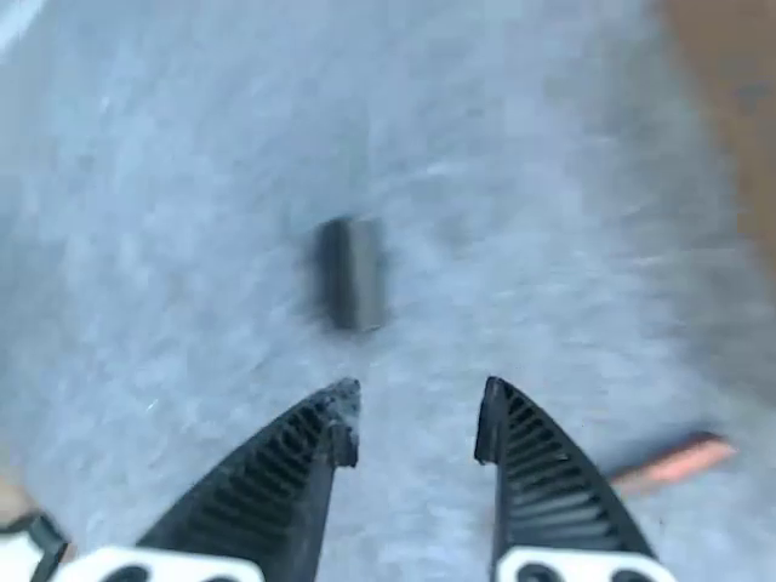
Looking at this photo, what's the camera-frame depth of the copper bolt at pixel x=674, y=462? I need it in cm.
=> 17.0cm
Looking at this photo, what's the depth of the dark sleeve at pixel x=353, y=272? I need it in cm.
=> 16.0cm
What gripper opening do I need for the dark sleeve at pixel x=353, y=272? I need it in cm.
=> 2.2cm
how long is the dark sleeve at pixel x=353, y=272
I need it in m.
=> 0.035m
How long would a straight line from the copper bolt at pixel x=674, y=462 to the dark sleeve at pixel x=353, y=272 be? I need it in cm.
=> 11.5cm
